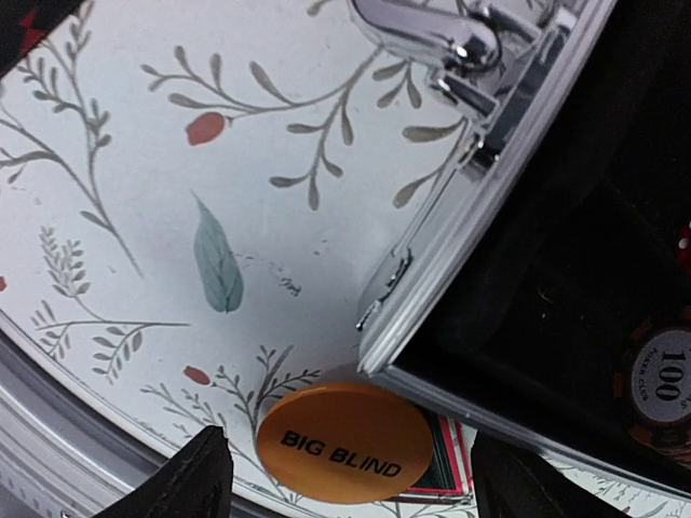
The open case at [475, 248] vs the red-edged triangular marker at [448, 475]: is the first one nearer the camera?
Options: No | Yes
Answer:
Yes
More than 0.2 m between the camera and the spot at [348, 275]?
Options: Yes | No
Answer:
No
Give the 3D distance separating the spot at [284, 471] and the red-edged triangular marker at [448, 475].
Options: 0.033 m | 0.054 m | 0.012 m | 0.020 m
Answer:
0.054 m
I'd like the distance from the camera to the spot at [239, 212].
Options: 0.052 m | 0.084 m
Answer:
0.084 m
